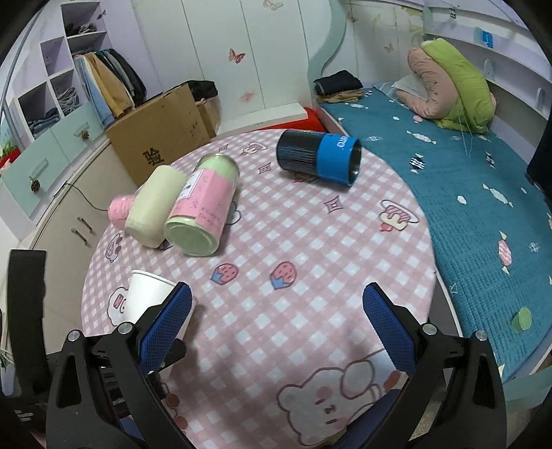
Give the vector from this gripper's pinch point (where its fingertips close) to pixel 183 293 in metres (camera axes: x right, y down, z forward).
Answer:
(-0.049, -0.001, -0.030)

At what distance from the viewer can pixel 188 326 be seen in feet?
0.64

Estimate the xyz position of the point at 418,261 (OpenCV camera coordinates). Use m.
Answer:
(0.152, 0.040, 0.187)

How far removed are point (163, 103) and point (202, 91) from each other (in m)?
0.54

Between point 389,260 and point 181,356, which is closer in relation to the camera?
point 181,356

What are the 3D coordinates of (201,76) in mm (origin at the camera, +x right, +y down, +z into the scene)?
(-565, -1127, 1267)

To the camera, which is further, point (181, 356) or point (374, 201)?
point (374, 201)

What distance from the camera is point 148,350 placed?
2.41 inches

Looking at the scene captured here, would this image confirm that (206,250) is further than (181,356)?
Yes

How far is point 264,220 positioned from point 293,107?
147.8 cm

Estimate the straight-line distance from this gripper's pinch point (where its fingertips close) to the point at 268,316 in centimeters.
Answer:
8.0

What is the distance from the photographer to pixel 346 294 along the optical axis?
0.615ft

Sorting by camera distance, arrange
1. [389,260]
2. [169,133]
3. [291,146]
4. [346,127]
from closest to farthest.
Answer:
[389,260] → [291,146] → [169,133] → [346,127]

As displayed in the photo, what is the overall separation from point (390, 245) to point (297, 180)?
168 millimetres

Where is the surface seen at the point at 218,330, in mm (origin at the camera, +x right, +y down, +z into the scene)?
(-57, 106, 189)

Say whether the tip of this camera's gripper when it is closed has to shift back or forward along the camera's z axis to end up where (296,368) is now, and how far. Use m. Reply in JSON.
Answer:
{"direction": "forward", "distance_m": 0.022}

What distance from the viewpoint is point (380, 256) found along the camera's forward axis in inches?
8.00

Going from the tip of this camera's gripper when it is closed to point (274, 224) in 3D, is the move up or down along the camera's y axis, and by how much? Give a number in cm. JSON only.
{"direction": "up", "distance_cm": 3.7}

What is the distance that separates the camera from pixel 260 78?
135.1 cm

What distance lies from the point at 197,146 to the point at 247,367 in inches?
44.73

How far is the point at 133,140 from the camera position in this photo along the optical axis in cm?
87.8

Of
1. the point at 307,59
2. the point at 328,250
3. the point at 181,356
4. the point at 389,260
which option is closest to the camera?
the point at 181,356

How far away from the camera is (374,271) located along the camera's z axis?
0.638ft

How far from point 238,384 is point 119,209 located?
316 millimetres

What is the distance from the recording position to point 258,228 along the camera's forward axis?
268 mm

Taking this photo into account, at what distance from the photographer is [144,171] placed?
1037mm

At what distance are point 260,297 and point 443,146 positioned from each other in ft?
3.65
